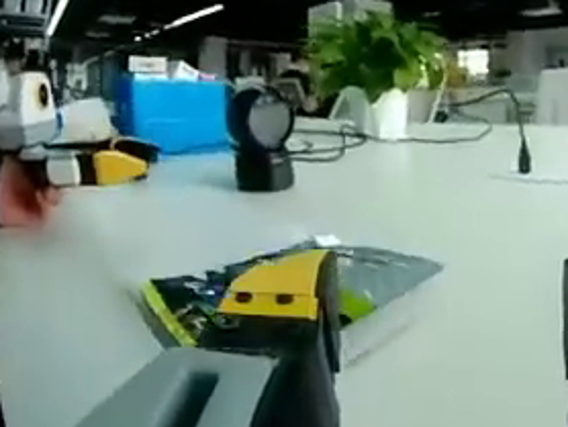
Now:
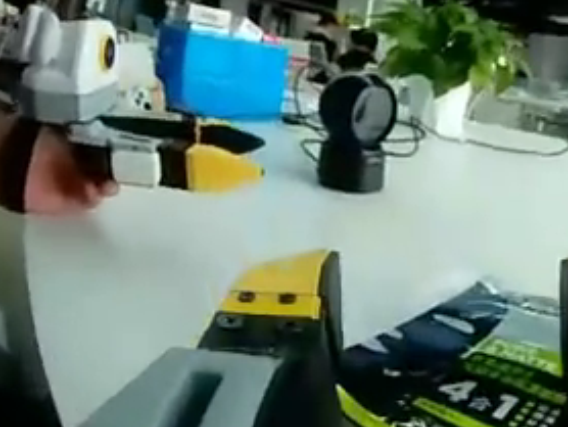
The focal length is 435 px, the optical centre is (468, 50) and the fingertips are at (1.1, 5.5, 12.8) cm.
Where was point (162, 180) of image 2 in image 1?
[81, 180]
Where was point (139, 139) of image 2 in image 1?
[66, 152]
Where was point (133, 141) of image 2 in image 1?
[61, 154]
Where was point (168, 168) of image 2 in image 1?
[84, 170]
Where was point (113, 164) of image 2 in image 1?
[48, 173]
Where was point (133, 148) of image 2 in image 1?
[60, 158]
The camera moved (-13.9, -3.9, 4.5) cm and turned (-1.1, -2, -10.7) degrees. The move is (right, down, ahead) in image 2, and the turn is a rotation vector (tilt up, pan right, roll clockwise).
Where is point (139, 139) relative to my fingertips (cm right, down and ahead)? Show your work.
Same point in image 1: (66, 152)
Lens distortion: too large to triangulate
Depth by eye ~ 21.7 cm
Right of the camera ~ -21.3 cm
Down from the camera ~ 5.8 cm
From the fingertips = (right, down, depth) - fingertips = (-21.3, 5.8, 21.7) - (1.1, 5.5, 12.8) = (-22.4, 0.3, 8.9) cm
Between the fingers? no
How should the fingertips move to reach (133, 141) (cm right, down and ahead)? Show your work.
Same point in image 1: (61, 154)
Lens distortion: too large to triangulate
Depth by eye ~ 21.2 cm
Right of the camera ~ -21.4 cm
Down from the camera ~ 5.8 cm
From the fingertips = (right, down, depth) - fingertips = (-21.4, 5.8, 21.2) - (1.1, 5.5, 12.8) = (-22.5, 0.3, 8.4) cm
Between the fingers? no
